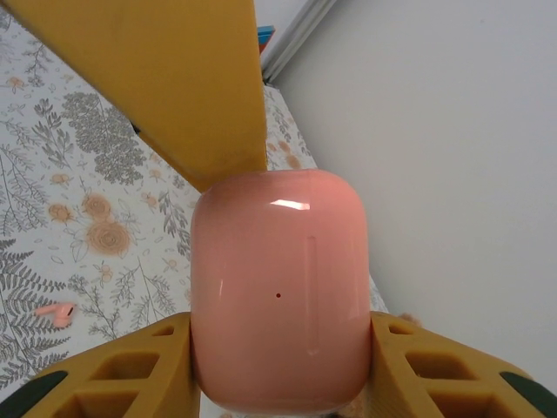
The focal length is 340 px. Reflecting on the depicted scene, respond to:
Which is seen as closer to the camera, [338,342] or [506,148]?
[338,342]

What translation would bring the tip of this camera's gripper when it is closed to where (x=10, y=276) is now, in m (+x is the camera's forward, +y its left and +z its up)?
(0.220, 0.249, -0.029)

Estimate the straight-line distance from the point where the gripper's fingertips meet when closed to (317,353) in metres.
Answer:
0.019

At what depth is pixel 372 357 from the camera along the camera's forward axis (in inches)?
3.20

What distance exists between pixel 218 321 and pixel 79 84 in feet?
1.715

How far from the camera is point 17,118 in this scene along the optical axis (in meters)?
0.398

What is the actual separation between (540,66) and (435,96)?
151 millimetres

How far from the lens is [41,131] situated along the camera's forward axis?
408mm

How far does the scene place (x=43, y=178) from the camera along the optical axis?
379 millimetres

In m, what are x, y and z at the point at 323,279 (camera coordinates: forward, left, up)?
(0.078, -0.010, -0.016)

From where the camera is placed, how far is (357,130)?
2.384 ft

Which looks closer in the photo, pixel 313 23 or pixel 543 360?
pixel 543 360

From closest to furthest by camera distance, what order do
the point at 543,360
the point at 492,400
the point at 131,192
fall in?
the point at 492,400 < the point at 131,192 < the point at 543,360

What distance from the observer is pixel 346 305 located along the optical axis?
7.9 cm

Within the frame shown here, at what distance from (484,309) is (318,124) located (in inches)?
19.70

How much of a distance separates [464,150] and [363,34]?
13.13 inches

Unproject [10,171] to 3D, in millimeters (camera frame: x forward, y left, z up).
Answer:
(362, 287, 40)

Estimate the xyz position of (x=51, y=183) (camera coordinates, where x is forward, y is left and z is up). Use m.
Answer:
(0.382, 0.256, 0.028)

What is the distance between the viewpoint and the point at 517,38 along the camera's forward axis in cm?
51.7

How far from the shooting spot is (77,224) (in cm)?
37.5

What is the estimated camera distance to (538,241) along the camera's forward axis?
0.498 metres

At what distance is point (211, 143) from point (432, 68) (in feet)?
2.138

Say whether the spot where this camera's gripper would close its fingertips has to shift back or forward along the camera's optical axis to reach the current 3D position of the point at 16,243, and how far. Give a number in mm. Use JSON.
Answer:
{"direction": "forward", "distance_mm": 237}

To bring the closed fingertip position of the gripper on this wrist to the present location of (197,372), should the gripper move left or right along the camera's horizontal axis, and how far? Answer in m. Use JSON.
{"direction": "left", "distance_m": 0.020}

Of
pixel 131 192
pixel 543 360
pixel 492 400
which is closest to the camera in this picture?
pixel 492 400

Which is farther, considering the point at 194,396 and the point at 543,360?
the point at 543,360

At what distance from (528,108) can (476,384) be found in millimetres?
587
